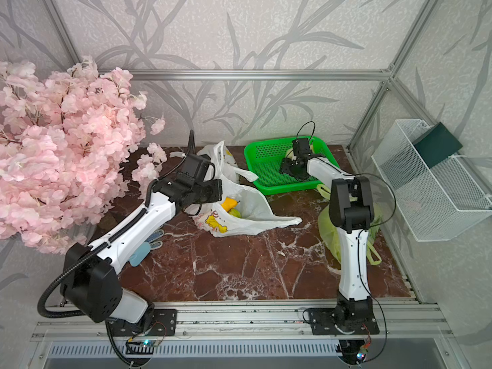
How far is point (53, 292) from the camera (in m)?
0.390
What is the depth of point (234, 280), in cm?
83.4
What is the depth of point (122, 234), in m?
0.466
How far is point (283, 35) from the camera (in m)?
0.875
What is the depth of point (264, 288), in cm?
82.0
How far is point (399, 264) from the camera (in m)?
0.889
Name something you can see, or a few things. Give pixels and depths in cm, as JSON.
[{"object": "white wire mesh basket", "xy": [442, 206], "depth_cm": 62.1}, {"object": "dark green card", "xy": [434, 146], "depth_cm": 74.4}, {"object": "pink artificial blossom tree", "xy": [39, 157], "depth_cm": 42.7}]
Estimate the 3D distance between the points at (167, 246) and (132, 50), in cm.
73.4
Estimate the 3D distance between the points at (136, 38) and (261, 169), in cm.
72.4
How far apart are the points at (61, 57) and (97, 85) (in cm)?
43.8
